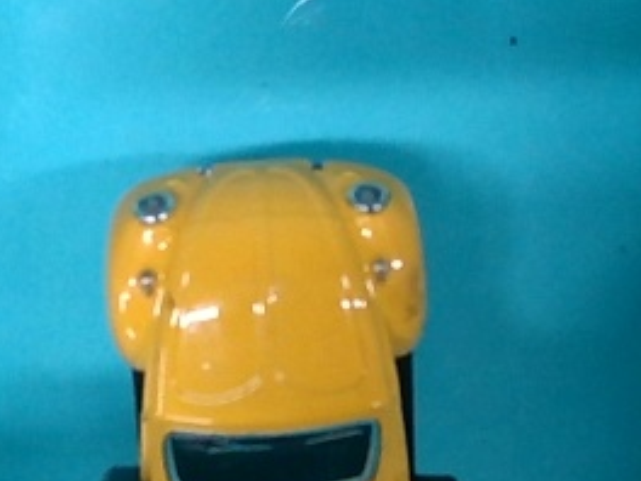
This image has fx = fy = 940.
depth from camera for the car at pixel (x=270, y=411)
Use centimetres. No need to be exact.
13 centimetres

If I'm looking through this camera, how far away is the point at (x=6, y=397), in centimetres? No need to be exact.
19 centimetres

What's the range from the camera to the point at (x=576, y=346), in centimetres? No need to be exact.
19 centimetres

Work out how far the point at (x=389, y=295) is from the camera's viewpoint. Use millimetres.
143 millimetres

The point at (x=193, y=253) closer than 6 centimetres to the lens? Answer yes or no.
no

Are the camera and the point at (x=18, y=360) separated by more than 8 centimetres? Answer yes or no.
yes

